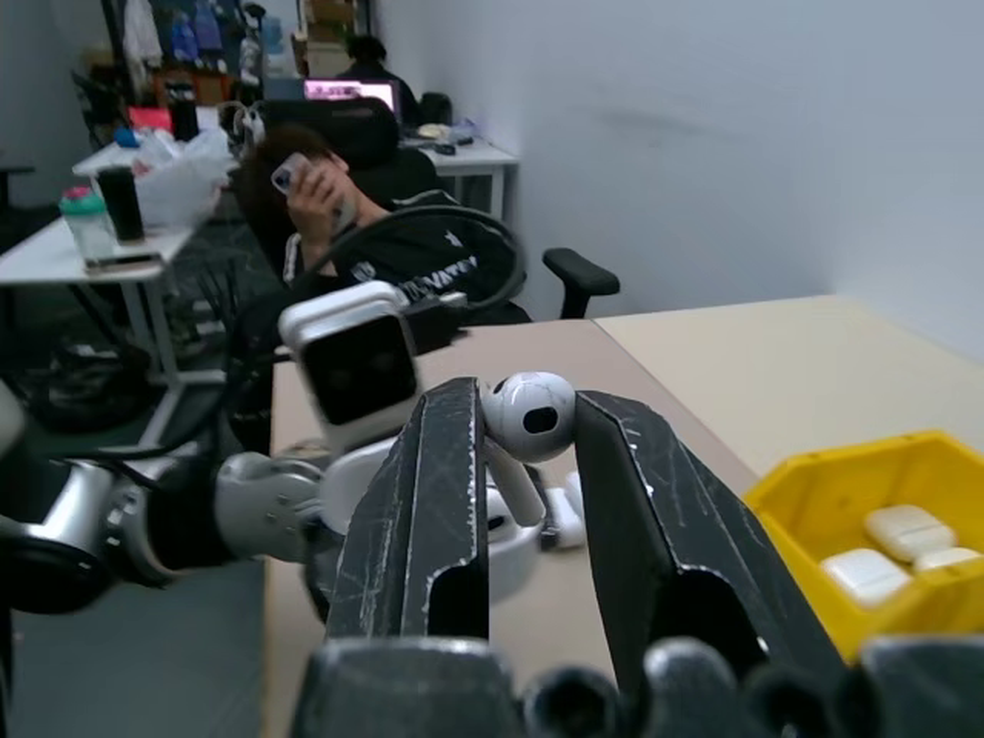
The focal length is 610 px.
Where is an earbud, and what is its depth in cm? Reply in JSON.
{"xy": [528, 408], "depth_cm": 9.7}
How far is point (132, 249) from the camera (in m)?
1.318
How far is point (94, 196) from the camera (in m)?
1.273
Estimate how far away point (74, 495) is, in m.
0.302
